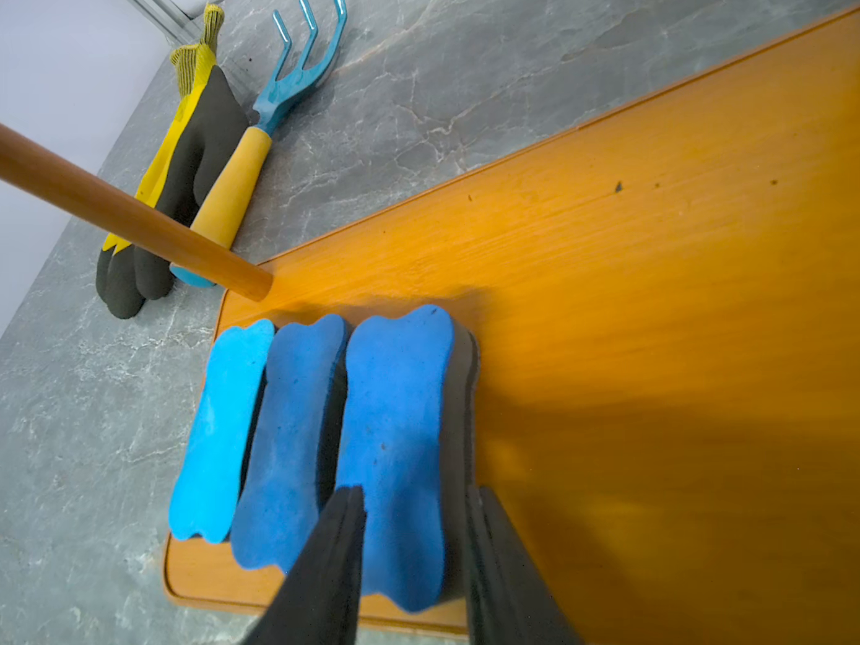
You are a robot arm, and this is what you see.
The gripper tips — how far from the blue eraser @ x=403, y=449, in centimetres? Around 1.4 cm to the blue eraser @ x=403, y=449.
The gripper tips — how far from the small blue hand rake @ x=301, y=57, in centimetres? Around 30.4 cm to the small blue hand rake @ x=301, y=57.
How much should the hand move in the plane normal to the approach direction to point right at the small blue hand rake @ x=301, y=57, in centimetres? Aligning the claw with the small blue hand rake @ x=301, y=57 in the gripper's own frame takes 8.2 cm left and 8.6 cm up.
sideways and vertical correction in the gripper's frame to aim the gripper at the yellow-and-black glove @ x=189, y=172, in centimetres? Aligning the claw with the yellow-and-black glove @ x=189, y=172 in the gripper's own frame takes 15.0 cm left and 2.1 cm up.
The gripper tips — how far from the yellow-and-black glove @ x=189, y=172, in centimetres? Around 26.5 cm to the yellow-and-black glove @ x=189, y=172.
